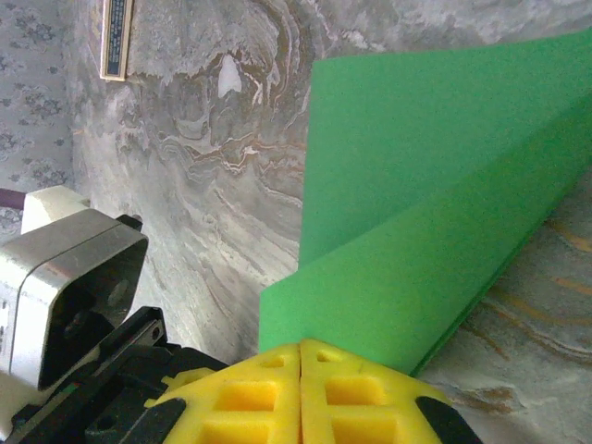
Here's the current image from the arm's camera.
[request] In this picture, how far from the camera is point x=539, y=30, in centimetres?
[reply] Point x=539, y=30 sits about 6.8 cm away.
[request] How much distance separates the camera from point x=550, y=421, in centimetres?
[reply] 7.3 cm.
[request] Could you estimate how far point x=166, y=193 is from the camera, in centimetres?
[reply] 24.1 cm or so.
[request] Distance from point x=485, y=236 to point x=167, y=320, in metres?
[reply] The distance is about 0.248 m.
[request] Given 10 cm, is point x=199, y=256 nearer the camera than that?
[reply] no
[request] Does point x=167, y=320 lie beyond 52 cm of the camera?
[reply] no
